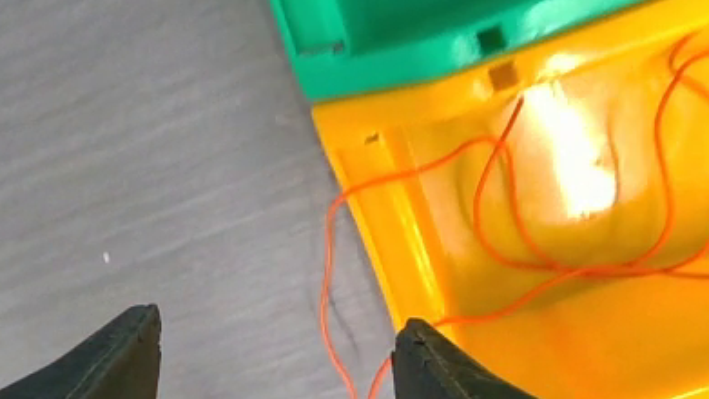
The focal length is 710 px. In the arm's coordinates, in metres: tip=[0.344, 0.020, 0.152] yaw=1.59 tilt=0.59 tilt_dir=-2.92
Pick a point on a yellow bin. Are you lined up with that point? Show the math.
Yellow bin: at (557, 352)
Where the gripper would land: (327, 189)
Error right in the image ≈ 0.084 m
Error up in the image ≈ -0.048 m
Image right, in the arm's axes = (cos(yaw), sin(yaw)) = (cos(1.59), sin(1.59)) = (-0.019, 1.000)
Image up, in the arm's axes = (-sin(yaw), cos(yaw)) = (-1.000, -0.019)
Move = error right × image right + error up × image up = 0.084 × (-0.019, 1.000) + (-0.048) × (-1.000, -0.019) = (0.046, 0.085) m
New position = tip + move = (0.344, 0.020) + (0.046, 0.085) = (0.390, 0.105) m
Distance to move = √(0.046² + 0.085²) = 0.097 m
Lined up (within 0.02 m)? 0.097 ≥ 0.02, so no
